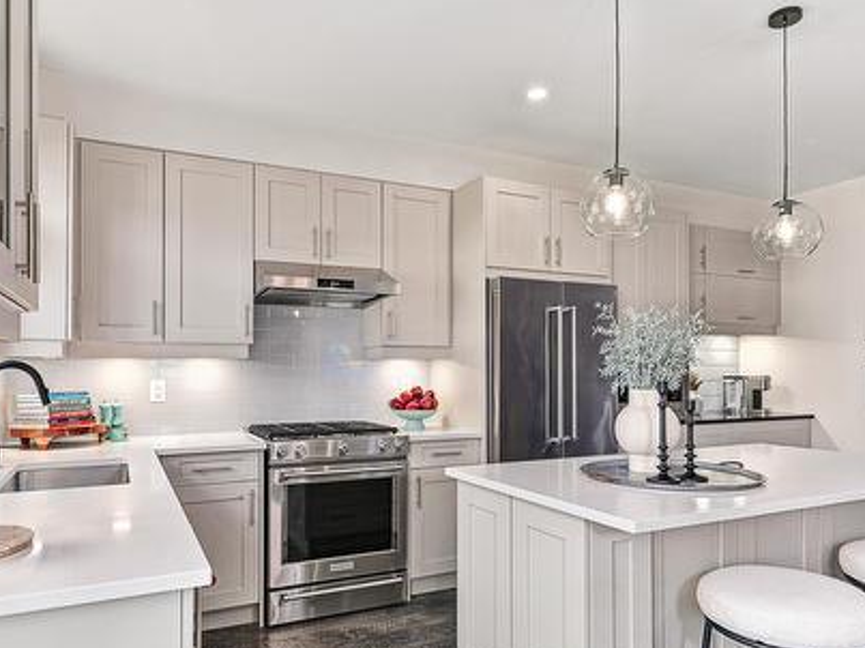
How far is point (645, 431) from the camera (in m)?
2.313
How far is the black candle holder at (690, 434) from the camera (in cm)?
216.8
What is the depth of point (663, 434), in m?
2.196
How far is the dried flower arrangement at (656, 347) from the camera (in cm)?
223.4
